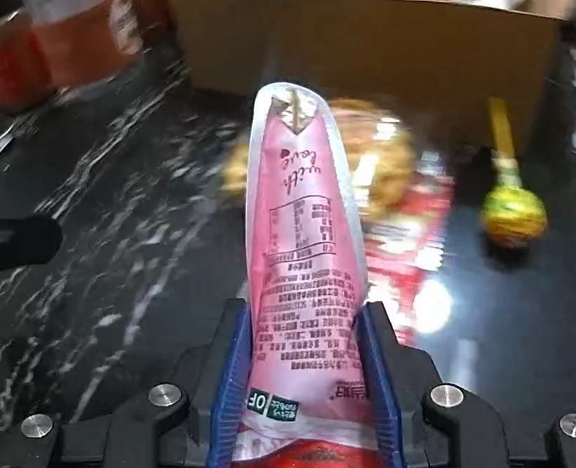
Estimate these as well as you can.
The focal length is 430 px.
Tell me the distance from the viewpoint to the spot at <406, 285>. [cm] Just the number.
17.0

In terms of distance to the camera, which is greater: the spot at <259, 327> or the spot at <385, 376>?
spot at <259, 327>

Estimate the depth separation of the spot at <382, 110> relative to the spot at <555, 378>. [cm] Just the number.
6.8

